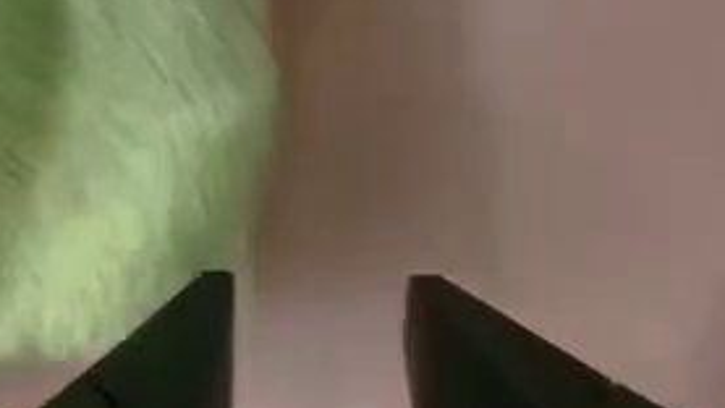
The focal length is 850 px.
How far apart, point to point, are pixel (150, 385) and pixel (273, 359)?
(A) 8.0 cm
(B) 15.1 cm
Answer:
(A) 8.0 cm
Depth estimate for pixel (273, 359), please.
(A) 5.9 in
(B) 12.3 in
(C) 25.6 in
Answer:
(A) 5.9 in
